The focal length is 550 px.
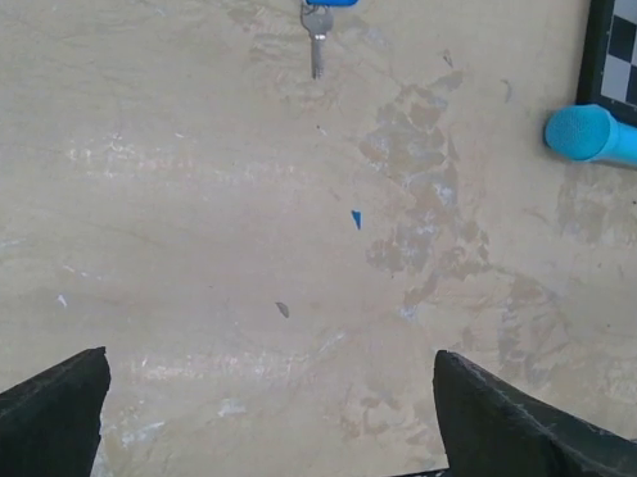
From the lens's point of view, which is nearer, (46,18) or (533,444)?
(533,444)

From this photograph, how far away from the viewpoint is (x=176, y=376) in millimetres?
361

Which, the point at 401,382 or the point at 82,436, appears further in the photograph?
the point at 401,382

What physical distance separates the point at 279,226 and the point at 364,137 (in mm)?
95

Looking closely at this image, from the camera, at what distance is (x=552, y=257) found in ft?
1.739

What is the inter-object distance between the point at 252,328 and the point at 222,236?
0.069 meters

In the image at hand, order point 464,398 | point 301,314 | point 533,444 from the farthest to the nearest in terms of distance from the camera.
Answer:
point 301,314 > point 464,398 > point 533,444

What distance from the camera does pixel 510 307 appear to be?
50.8cm

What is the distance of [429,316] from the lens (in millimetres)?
462

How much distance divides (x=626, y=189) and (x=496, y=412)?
0.555 meters

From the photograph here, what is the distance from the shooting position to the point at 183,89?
35.1 cm

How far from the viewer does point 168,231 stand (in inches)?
13.90

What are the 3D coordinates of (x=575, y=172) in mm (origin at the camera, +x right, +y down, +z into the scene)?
(244, -62, 534)

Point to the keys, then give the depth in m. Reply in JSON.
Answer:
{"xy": [316, 36], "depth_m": 0.392}

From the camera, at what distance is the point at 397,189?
436 mm

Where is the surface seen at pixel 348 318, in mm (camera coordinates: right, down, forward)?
(23, 62, 424)

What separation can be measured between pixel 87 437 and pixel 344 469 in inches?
13.57

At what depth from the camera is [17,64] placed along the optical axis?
1.002 feet
